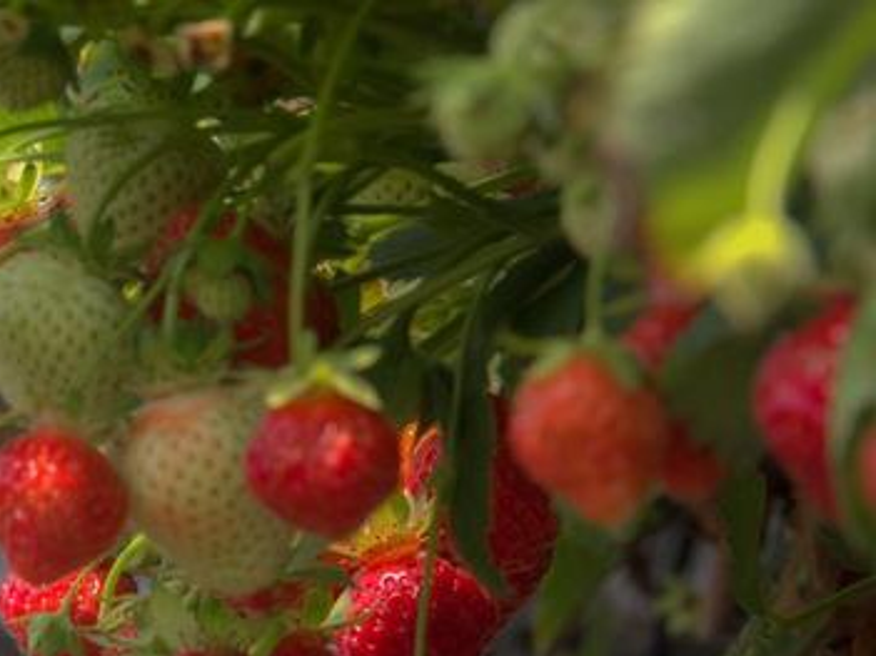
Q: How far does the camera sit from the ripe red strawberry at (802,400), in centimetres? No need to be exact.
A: That's 65 centimetres.
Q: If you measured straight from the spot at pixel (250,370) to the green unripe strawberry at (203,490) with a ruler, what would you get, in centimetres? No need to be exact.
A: That's roughly 4 centimetres.
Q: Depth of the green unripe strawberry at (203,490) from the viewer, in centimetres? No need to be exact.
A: Somewhere near 78 centimetres.
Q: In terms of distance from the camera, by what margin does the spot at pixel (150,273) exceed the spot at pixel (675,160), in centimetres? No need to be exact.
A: Approximately 21 centimetres.
